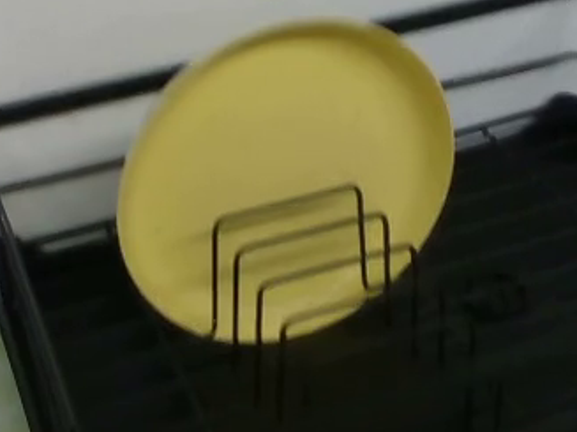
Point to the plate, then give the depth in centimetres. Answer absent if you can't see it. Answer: column 284, row 156, 60.1 cm
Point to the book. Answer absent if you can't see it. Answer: absent
